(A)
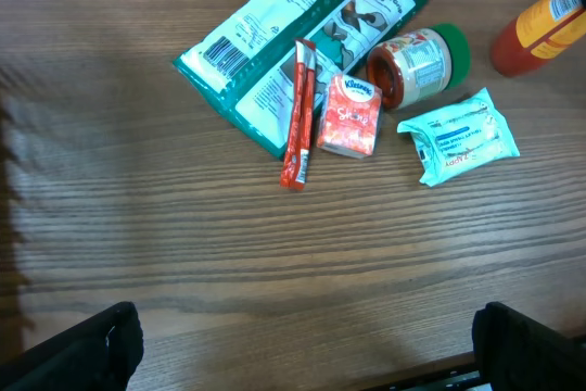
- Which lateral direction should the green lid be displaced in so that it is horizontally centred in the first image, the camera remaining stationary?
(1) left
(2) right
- (1) left
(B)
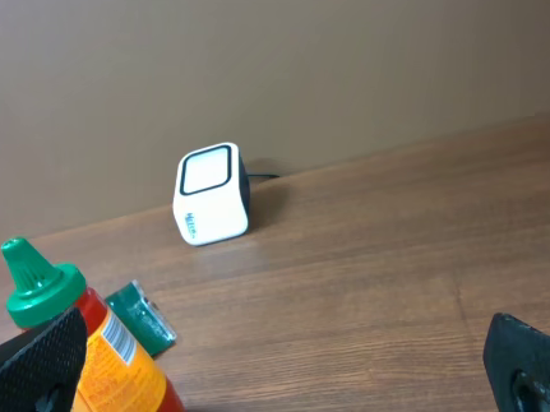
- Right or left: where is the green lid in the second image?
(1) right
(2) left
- (2) left
